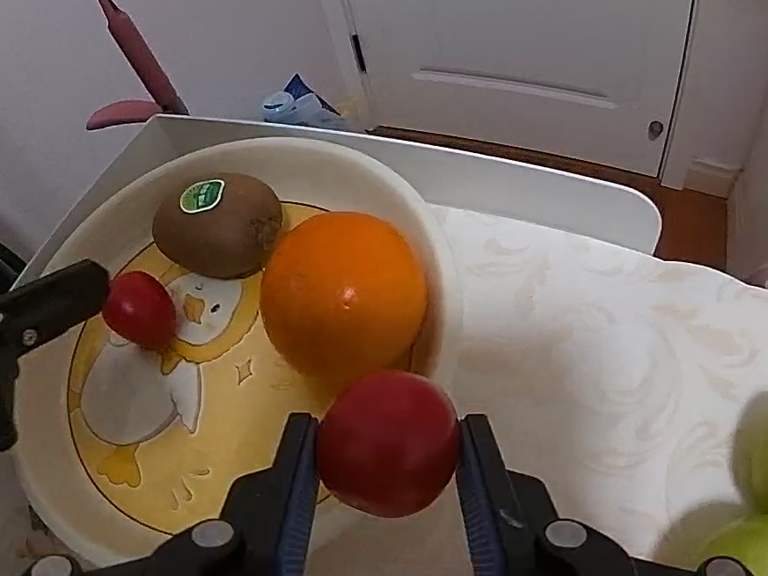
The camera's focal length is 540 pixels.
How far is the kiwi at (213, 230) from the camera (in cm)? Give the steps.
Real size ≈ 4.7 cm
Endpoints: (193, 271), (242, 174)
Size in the image = sqrt((242 - 193)^2 + (271 - 174)^2) = 109 px
Depth = focal length * real size / size in the image = 540 * 4.7 / 109 = 23.3 cm
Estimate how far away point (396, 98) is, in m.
1.309
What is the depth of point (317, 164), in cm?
23.8
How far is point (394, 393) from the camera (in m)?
0.107
